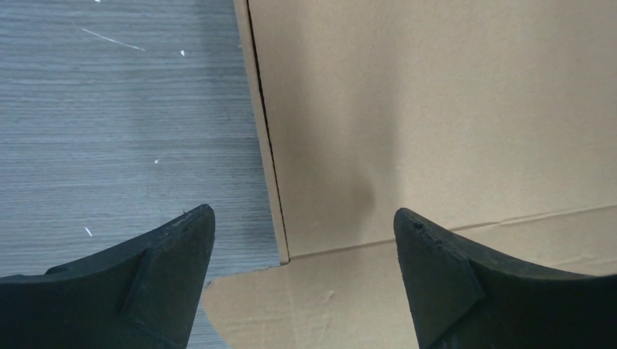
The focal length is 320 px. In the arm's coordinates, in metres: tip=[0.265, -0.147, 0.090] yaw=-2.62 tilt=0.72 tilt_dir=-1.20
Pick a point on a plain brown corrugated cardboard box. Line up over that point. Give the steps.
Plain brown corrugated cardboard box: at (436, 112)
Going straight down, the gripper lands at: (299, 206)
Offset right in the image: about 0.070 m
Offset up in the image: about 0.048 m
Image right, in the arm's axes = (cos(yaw), sin(yaw)) = (cos(-2.62), sin(-2.62)) = (-0.867, -0.498)
Image up, in the arm's axes = (-sin(yaw), cos(yaw)) = (0.498, -0.867)
Move = offset right * image right + offset up * image up = 0.070 * (-0.867, -0.498) + 0.048 * (0.498, -0.867) = (-0.037, -0.076) m
Target = tip + move = (0.265, -0.147) + (-0.037, -0.076) = (0.228, -0.223) m
Length of the move = sqrt((-0.037)^2 + (-0.076)^2) = 0.085 m
Lined up to begin with (within 0.02 m)? 0.085 >= 0.02, so no
